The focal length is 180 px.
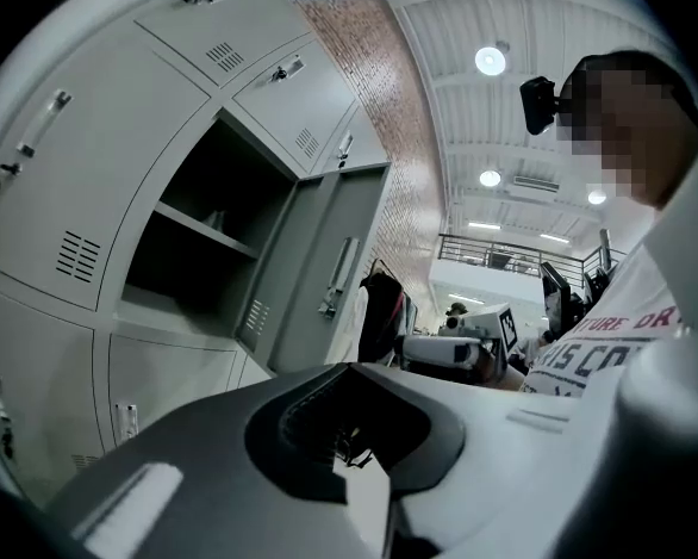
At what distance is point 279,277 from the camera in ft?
1.13

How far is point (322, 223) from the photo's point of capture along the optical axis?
33.3cm

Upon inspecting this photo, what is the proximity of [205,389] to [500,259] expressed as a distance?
19.644ft

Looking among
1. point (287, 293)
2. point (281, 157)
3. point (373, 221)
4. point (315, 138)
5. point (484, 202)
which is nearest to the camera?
point (373, 221)

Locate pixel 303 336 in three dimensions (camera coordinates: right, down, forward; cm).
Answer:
(-7.2, 9.1, 27.1)

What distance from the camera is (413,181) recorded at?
7.859 ft

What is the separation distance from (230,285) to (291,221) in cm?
24.2

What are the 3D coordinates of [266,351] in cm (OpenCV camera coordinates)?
(-14.7, 12.8, 28.9)

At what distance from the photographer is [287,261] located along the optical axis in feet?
1.13

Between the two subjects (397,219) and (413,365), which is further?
(397,219)

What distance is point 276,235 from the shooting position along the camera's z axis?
39.9cm

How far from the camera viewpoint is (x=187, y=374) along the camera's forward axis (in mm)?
266

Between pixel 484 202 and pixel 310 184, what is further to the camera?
pixel 484 202

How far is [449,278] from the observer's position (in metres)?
4.41

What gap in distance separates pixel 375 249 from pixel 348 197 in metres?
1.50

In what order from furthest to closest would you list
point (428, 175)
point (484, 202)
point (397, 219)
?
point (484, 202) > point (428, 175) > point (397, 219)

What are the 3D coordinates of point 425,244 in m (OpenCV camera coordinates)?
(1.650, -0.743, 3.667)

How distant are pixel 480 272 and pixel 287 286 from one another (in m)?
5.12

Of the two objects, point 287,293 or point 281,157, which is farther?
point 281,157

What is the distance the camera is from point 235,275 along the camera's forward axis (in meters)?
0.43

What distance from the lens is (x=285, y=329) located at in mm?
295

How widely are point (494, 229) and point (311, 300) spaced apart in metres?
6.66

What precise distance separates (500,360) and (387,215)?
1.90m
